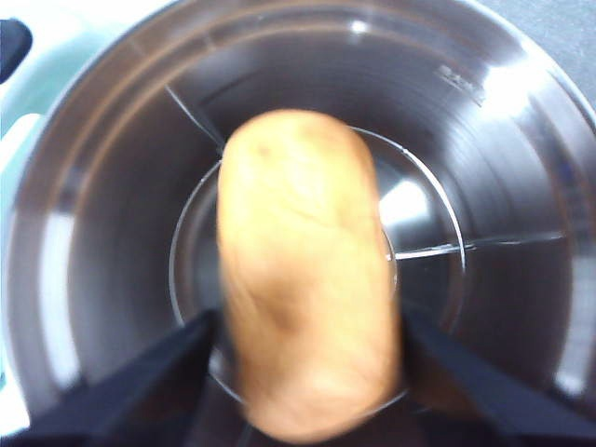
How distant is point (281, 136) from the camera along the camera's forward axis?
110 millimetres

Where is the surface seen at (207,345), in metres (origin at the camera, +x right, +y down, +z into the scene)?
(-0.026, 0.032, 0.109)

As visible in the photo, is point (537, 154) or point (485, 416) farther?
point (537, 154)

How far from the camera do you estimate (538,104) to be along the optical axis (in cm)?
11.5

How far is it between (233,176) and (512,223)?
9.0 centimetres

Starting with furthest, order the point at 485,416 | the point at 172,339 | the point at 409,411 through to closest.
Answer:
the point at 409,411 > the point at 172,339 > the point at 485,416

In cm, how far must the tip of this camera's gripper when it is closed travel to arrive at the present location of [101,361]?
6.2

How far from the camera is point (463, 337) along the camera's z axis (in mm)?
153

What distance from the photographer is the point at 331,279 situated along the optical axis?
10.3cm

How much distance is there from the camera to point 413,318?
0.112 metres

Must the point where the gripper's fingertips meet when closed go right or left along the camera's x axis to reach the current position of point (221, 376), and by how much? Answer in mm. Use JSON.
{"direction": "left", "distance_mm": 31}

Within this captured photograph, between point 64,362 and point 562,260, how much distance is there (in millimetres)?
141

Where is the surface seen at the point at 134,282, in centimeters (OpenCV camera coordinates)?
(-5.9, 2.1, 14.4)

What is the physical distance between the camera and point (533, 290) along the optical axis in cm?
12.8

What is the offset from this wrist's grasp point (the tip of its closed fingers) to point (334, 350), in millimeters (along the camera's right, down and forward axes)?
(6, 2, -21)

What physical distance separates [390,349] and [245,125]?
0.074 meters

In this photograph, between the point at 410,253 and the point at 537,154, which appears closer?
the point at 537,154

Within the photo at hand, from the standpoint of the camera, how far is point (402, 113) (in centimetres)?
14.7

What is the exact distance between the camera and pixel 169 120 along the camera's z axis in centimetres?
12.9

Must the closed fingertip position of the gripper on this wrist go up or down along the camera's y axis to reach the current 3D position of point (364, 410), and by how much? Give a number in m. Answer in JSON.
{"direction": "down", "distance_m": 0.018}

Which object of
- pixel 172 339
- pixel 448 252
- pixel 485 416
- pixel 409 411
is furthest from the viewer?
pixel 448 252

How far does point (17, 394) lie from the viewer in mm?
107

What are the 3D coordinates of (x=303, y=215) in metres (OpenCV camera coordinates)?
(-0.001, -0.002, 0.105)

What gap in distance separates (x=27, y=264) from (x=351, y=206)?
8.6 centimetres

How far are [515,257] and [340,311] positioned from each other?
68 mm

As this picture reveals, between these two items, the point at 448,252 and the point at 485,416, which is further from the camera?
the point at 448,252

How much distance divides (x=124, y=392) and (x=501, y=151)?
0.119 metres
